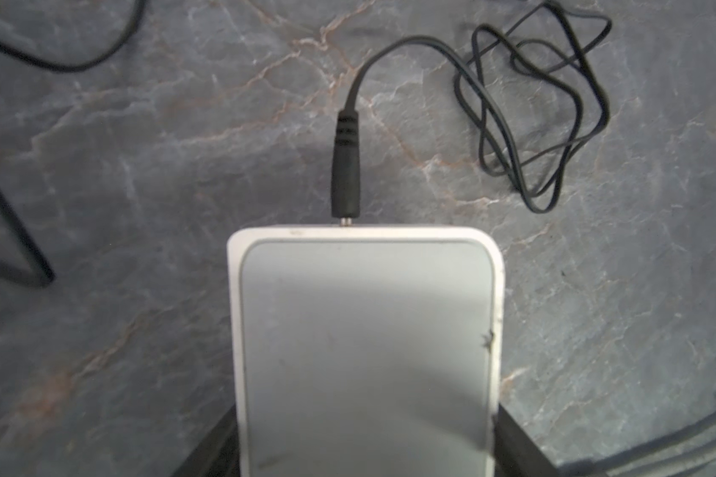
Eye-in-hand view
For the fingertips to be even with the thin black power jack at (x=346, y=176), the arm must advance 0.019 m.
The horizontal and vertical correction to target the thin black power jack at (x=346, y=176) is 0.002 m left and 0.069 m up.
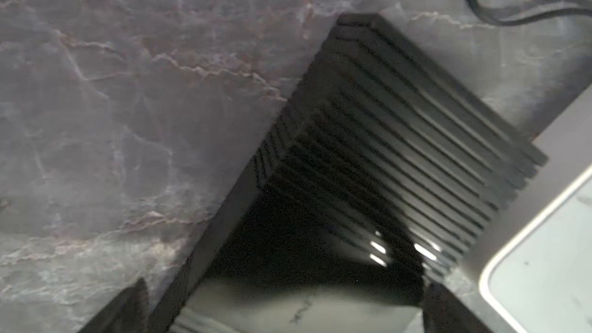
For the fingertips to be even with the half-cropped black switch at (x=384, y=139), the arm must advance 0.014 m.
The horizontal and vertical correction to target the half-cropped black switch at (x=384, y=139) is 0.030 m right and 0.046 m up.
